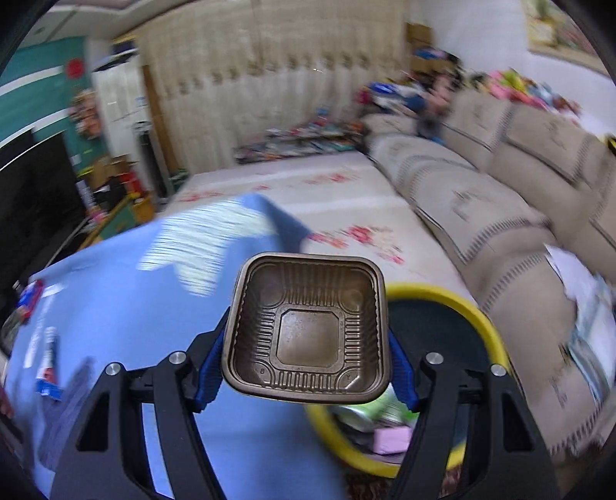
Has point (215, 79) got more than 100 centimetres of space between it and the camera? yes
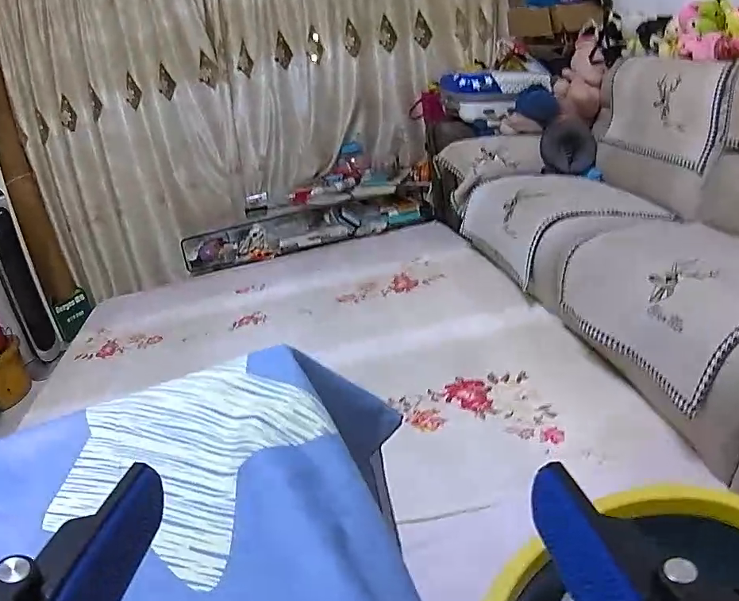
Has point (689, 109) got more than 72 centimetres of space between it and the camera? yes
